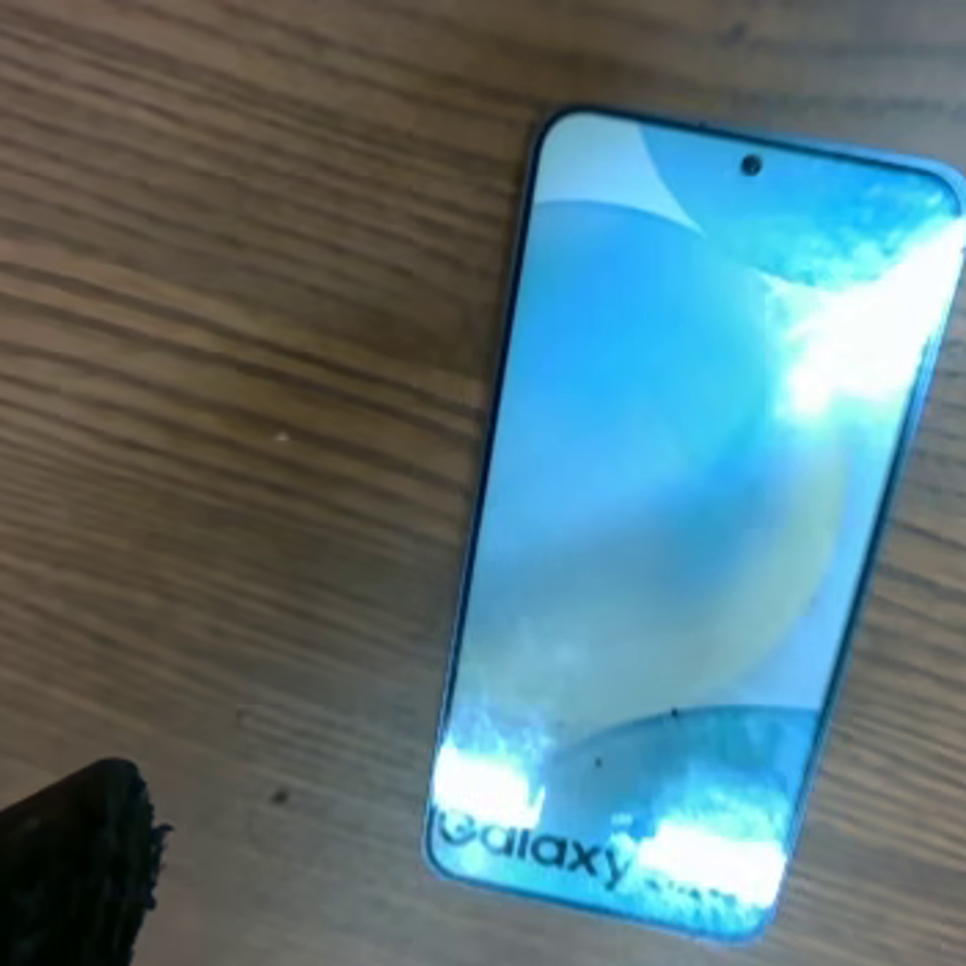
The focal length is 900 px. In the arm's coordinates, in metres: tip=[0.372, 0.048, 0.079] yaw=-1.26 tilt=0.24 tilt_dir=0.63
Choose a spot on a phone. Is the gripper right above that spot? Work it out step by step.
Phone: pixel (733, 284)
Spot straight below the gripper: (618, 583)
Error right in the picture ≈ 0.019 m
Error up in the picture ≈ 0.055 m
Picture right, in the arm's axes = (cos(yaw), sin(yaw)) = (cos(-1.26), sin(-1.26)) = (0.306, -0.952)
Picture up, in the arm's axes = (-sin(yaw), cos(yaw)) = (0.952, 0.306)
Move = error right * picture right + error up * picture up = 0.019 * (0.306, -0.952) + 0.055 * (0.952, 0.306) = (0.058, -0.001) m
Target = tip + move = (0.372, 0.048) + (0.058, -0.001) = (0.430, 0.047) m
Length of the move = sqrt(0.058^2 + (-0.001)^2) = 0.058 m
Lined up (within 0.02 m)? 0.058 >= 0.02, so no
